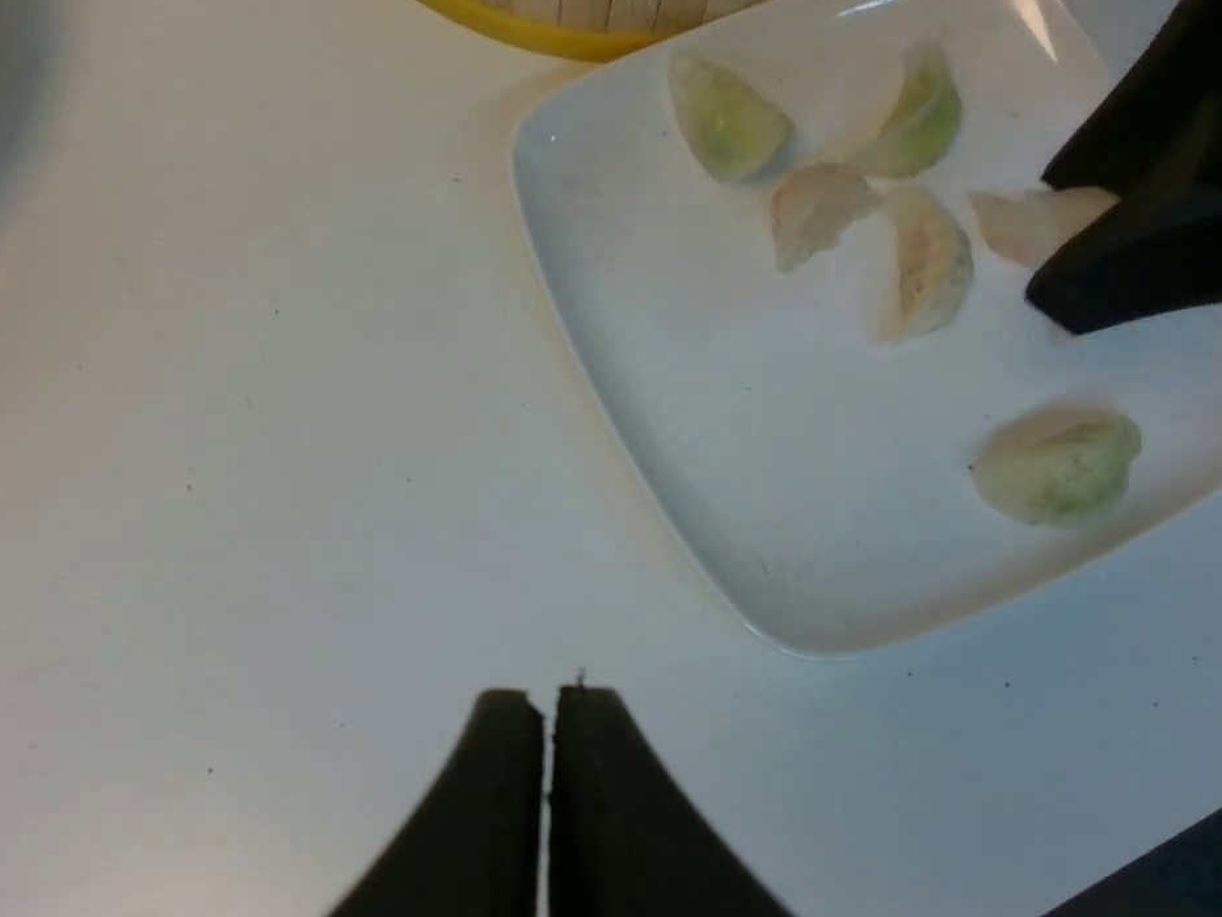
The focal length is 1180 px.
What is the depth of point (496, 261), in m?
0.436
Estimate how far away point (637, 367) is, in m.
0.423
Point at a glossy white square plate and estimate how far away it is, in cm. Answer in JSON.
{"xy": [803, 436], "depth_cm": 42.1}
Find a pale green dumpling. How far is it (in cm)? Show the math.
Pixel: (733, 127)
Edges: (669, 82), (769, 162)
Size in pixels = sqrt((769 - 669)^2 + (162 - 82)^2) = 128 px
True size ≈ 5.1 cm
Depth = focal length * true size / size in pixels = 1180 * 5.1 / 128 = 47.0 cm
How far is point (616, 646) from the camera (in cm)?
39.8
